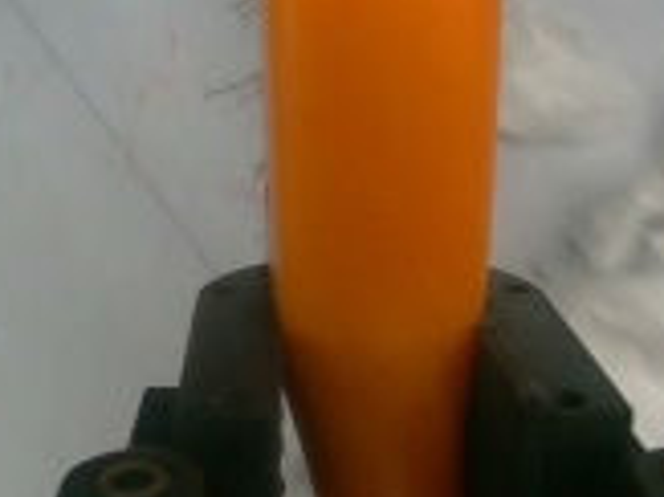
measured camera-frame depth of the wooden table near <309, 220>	not in this picture
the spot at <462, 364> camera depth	9 centimeters
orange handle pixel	<380, 107>
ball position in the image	not in view
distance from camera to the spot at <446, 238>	9 centimeters
